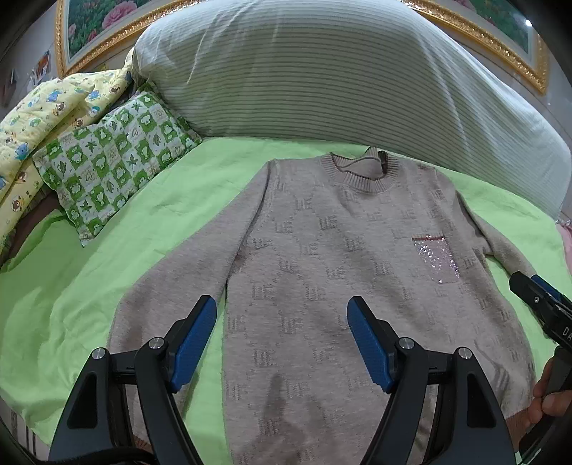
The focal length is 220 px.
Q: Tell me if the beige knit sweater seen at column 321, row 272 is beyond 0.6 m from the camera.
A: nope
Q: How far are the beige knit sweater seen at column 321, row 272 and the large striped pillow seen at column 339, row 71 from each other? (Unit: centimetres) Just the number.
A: 37.6
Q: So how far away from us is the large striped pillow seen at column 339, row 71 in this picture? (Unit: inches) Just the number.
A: 12.8
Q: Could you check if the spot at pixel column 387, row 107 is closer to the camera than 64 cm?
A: yep
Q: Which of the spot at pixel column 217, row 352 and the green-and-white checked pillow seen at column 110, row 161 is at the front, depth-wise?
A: spot at pixel column 217, row 352
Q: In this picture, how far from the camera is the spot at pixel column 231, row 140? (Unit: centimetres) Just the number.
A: 45.8
